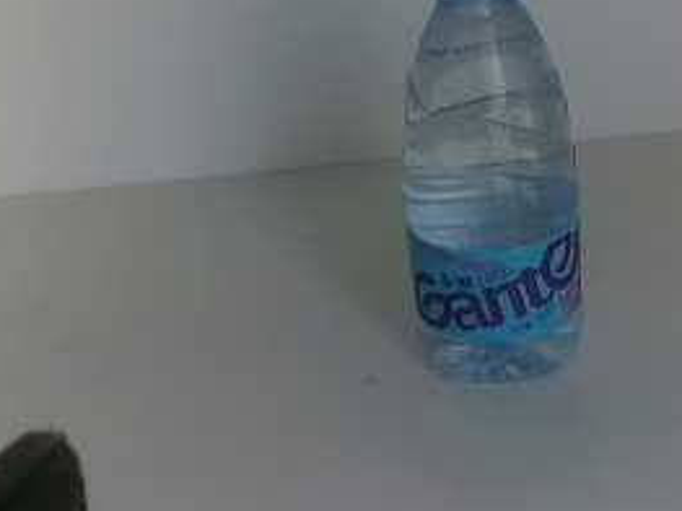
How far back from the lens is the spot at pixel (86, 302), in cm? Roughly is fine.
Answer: ~53 cm
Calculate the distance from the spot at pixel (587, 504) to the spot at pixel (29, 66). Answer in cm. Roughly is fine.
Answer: ~39 cm
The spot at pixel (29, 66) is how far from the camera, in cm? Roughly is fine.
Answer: ~62 cm
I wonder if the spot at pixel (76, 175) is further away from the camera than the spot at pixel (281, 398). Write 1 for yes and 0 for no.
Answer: 1
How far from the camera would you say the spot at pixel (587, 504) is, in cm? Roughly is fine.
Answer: ~38 cm
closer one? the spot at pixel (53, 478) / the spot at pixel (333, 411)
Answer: the spot at pixel (53, 478)
